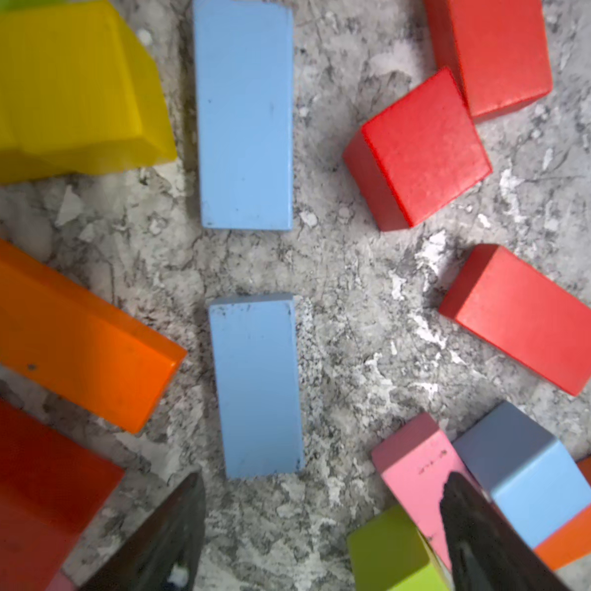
the small blue block seen at (254, 321) horizontal side vs hand	left
the small blue block seen at (254, 321) forward offset from the gripper tips along the approach axis (centimetres)	3.0
distance, fingertips to the blue cube seen at (516, 458) (centimetres)	7.0
lateral gap from the fingertips to the yellow cube seen at (24, 95) (centimetres; count right as positive)	-6.9
end effector to the yellow cube seen at (24, 95) axial (centimetres)	2.7
